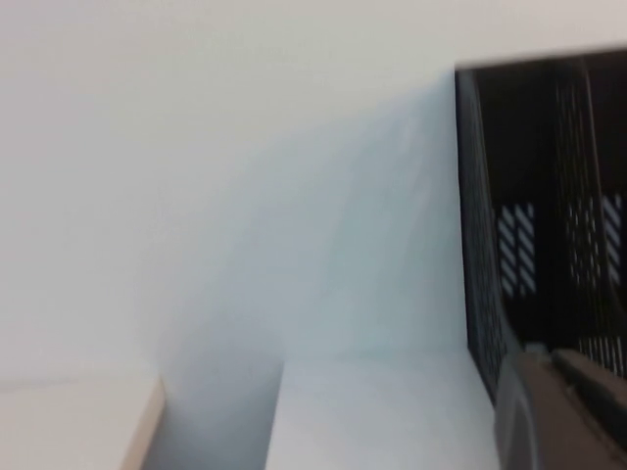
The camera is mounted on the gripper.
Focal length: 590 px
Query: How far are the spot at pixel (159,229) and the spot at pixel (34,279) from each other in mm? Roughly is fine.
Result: 145 millimeters.
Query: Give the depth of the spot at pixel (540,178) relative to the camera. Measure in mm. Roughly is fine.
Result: 548 millimeters.
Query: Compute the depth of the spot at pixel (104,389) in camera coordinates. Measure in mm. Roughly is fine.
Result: 628 millimeters.
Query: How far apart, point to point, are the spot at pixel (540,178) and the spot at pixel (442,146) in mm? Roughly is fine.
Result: 94 millimeters.
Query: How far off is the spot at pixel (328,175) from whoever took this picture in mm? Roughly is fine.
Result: 564 millimeters.
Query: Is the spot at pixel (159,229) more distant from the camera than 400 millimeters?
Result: Yes.
